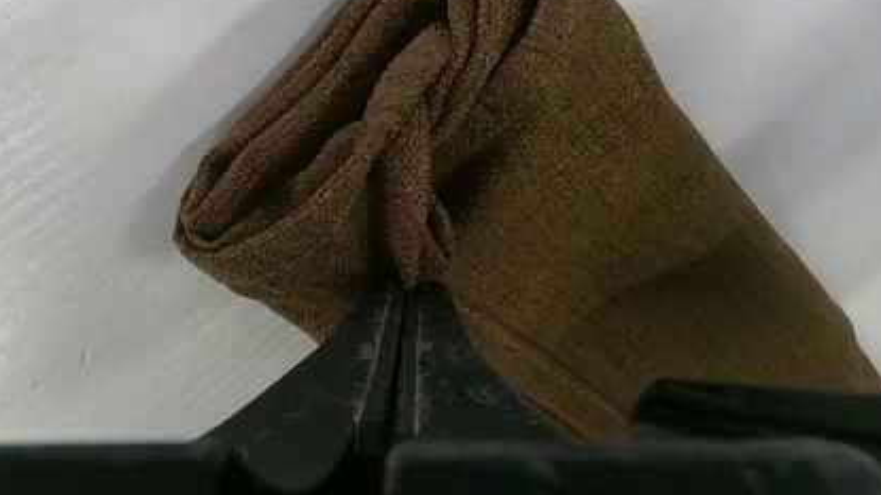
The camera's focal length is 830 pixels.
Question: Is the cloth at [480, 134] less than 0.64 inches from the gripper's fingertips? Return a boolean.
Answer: False

